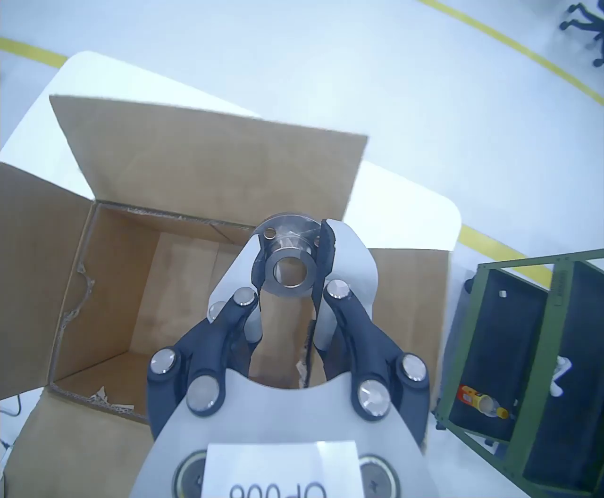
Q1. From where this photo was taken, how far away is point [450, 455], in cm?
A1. I'd estimate 89.6 cm.

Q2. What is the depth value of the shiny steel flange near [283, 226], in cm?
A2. About 12.7 cm from the camera.

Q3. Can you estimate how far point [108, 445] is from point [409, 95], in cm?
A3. About 167.2 cm.

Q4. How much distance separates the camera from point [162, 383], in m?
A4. 0.064 m, roughly.

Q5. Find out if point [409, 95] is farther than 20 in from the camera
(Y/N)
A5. Y

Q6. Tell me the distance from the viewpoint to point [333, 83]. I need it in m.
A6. Its depth is about 1.205 m.

